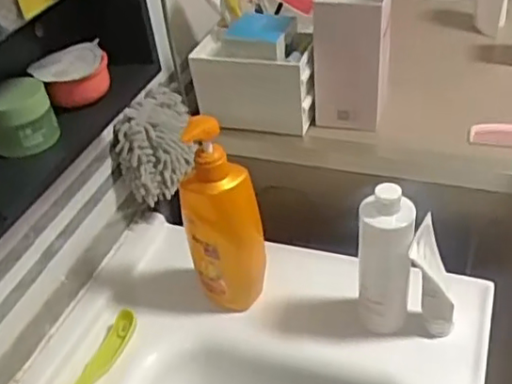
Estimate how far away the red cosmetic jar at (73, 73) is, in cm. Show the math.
Endpoints: (34, 78), (105, 51)
True size ~ 7.7 cm
Size in the image = sqrt((105 - 34)**2 + (78 - 51)**2) = 76 px
Focal length ~ 610 px
Distance = focal length * true size / size in the image = 610 * 7.7 / 76 = 61.8 cm
